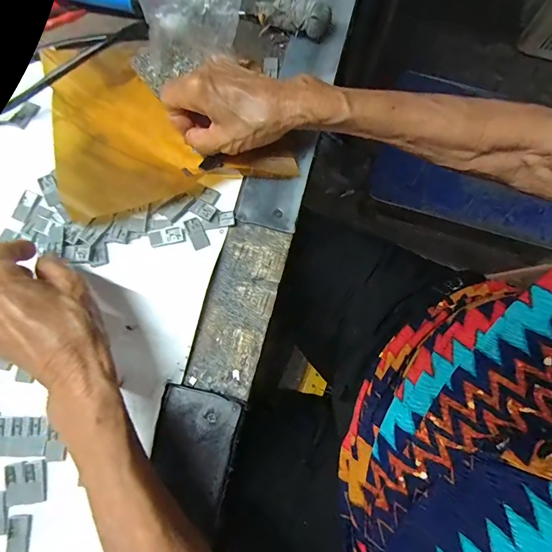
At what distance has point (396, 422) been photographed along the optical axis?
0.28m

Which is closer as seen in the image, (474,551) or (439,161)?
(474,551)

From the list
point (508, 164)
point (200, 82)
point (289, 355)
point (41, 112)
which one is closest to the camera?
point (200, 82)

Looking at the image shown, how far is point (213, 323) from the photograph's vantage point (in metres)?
0.29

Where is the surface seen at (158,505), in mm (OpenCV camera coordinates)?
(-62, 121, 195)

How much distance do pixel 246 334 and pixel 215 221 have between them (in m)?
0.10

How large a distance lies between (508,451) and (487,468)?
2.1 cm

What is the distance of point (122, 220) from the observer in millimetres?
309

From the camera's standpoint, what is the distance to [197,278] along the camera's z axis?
301 mm

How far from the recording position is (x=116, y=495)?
0.19 m

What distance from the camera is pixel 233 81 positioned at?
0.27 m

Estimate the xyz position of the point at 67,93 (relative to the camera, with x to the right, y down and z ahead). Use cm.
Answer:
(-19.3, -16.9, 34.2)

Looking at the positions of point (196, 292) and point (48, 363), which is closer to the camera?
point (48, 363)

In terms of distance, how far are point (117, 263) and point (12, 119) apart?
179 mm

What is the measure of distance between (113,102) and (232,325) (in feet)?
0.79

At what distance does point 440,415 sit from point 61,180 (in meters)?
0.33

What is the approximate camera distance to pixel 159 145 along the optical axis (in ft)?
1.11

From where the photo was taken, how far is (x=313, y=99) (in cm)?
27.2

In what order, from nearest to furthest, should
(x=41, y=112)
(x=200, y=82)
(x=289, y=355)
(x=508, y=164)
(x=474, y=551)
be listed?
(x=474, y=551)
(x=200, y=82)
(x=508, y=164)
(x=41, y=112)
(x=289, y=355)

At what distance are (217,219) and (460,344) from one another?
0.695 ft

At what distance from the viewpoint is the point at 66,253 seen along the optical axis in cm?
29.9

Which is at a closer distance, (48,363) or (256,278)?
(48,363)

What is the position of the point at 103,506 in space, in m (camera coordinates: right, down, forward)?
(-0.090, 0.120, 0.193)
